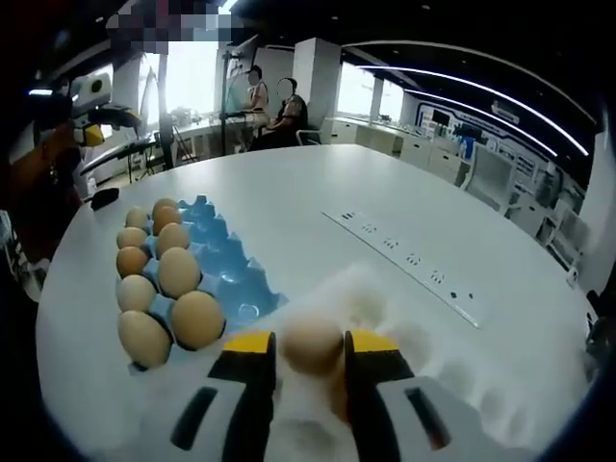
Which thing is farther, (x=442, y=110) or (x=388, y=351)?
(x=442, y=110)

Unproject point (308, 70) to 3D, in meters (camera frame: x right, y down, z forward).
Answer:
(-0.051, -3.253, 2.968)

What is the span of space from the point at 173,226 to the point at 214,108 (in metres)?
4.32

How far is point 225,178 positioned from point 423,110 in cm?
740.0

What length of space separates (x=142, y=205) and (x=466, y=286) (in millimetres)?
576

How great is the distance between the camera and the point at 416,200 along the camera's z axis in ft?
1.37

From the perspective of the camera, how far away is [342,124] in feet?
9.23

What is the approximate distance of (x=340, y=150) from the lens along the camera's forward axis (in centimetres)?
74.1

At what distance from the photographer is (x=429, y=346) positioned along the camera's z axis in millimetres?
118

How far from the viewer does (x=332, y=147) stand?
0.78 metres

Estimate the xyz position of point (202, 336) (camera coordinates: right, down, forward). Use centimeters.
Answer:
(-7.0, 6.5, 10.6)

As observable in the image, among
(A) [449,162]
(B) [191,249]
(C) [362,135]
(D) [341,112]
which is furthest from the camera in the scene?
(D) [341,112]

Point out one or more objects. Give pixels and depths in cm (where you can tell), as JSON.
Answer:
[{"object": "blue egg tray", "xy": [226, 279], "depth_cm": 16.6}, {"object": "white tray", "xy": [452, 385]}, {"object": "white table", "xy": [290, 207], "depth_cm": 32.8}, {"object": "long power strip", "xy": [408, 265], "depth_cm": 23.9}]

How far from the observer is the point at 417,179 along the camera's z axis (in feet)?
1.86

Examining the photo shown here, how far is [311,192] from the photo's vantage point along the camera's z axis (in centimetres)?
38.1

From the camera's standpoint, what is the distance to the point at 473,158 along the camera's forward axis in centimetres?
116.2

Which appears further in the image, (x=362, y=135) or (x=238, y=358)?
(x=362, y=135)

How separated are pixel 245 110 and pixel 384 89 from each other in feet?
18.29
